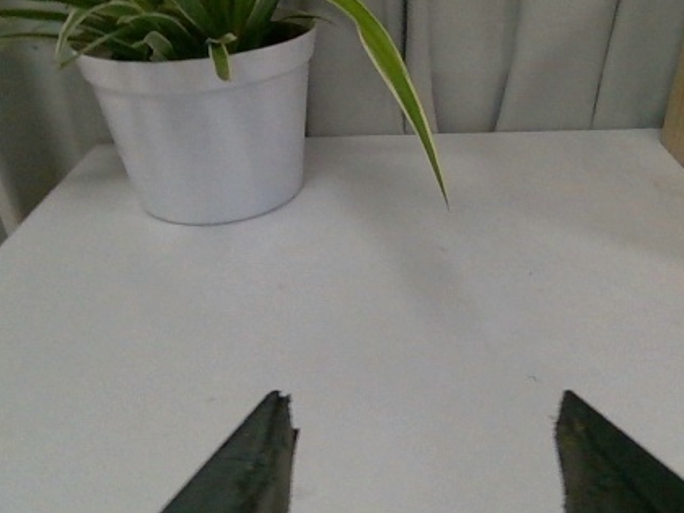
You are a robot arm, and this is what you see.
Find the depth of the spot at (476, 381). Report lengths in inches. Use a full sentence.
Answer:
The spot at (476, 381) sits 13.9 inches from the camera.
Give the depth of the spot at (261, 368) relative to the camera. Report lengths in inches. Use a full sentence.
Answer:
Relative to the camera, the spot at (261, 368) sits at a depth of 14.7 inches.
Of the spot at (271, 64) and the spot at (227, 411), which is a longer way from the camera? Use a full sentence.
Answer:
Depth comparison of the spot at (271, 64) and the spot at (227, 411): the farther is the spot at (271, 64).
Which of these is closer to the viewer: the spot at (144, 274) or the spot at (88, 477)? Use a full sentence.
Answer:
The spot at (144, 274) and the spot at (88, 477) differ in depth, and the closer of them is the spot at (88, 477).
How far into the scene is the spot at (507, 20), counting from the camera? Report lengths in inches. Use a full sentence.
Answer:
The camera is separated from the spot at (507, 20) by 23.3 inches.
